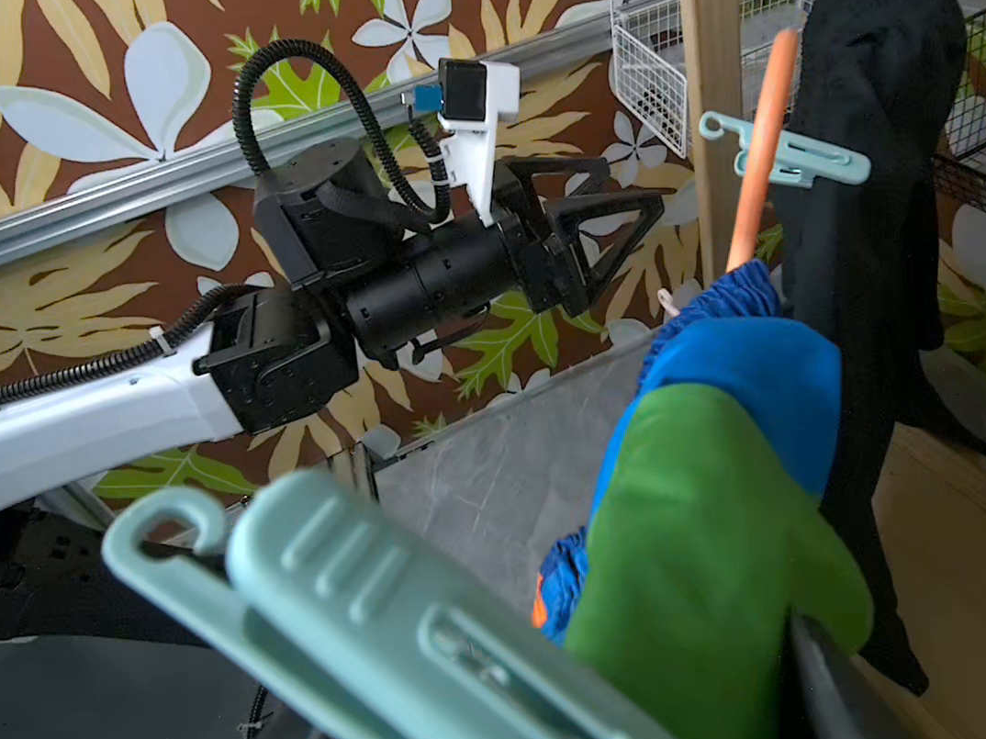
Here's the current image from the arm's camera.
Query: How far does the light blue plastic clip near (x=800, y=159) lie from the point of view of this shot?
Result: 281 mm
